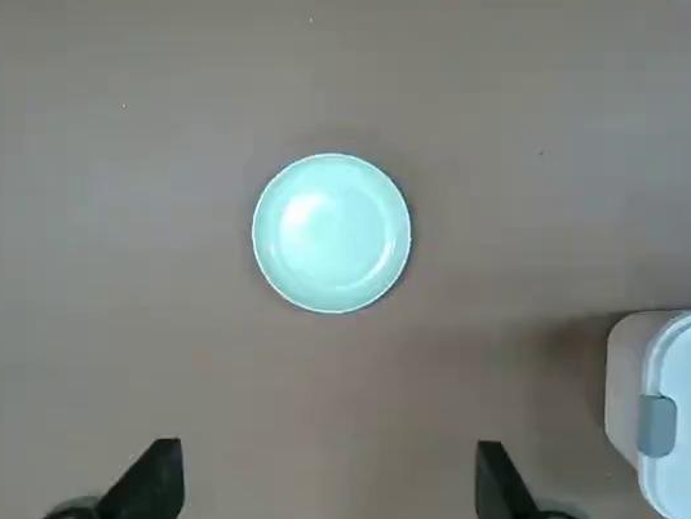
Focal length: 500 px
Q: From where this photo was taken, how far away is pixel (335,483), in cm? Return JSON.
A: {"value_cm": 68.0}
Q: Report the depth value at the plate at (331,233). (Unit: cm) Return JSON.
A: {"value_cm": 65.4}
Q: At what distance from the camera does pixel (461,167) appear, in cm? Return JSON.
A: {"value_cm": 65.4}
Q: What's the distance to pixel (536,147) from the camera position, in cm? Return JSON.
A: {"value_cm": 65.1}
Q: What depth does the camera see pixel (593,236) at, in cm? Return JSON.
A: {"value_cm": 65.5}
